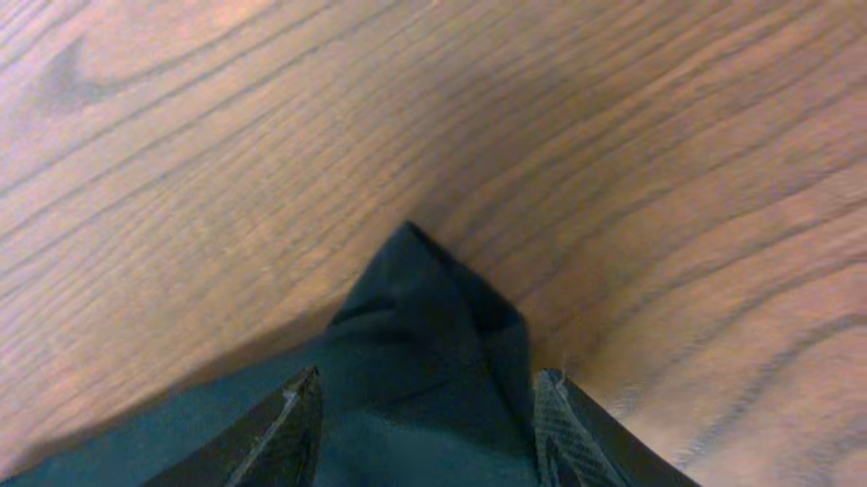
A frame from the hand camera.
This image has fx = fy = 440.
The estimated depth of the dark fabric at column 420, row 357 from the camera is 5 in.
